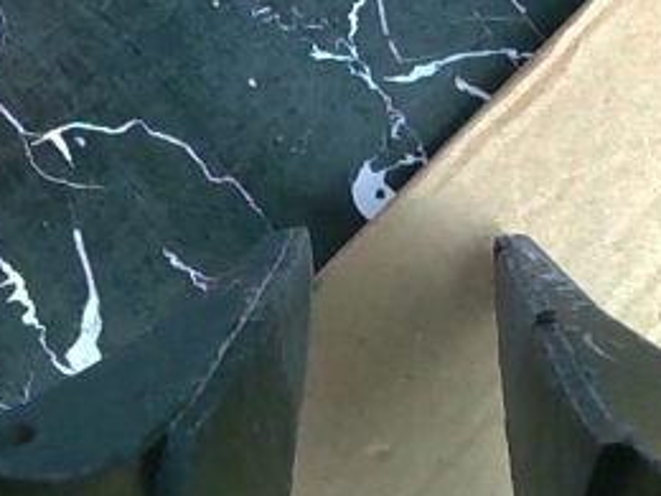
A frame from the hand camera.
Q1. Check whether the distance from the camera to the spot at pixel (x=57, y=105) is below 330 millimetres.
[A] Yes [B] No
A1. A

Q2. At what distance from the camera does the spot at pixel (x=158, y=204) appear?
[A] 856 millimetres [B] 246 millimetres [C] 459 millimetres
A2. B

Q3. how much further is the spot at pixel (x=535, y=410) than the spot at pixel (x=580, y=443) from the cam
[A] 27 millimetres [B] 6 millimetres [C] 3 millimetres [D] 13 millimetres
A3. A

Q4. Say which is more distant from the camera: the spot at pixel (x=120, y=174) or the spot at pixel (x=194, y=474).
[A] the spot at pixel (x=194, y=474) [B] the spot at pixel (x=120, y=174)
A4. B

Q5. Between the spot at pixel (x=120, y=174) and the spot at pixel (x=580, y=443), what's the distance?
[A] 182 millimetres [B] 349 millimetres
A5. A

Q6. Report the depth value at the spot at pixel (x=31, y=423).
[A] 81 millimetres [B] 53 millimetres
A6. A

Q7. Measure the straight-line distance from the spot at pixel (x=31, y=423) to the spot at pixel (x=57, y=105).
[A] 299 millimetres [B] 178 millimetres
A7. B

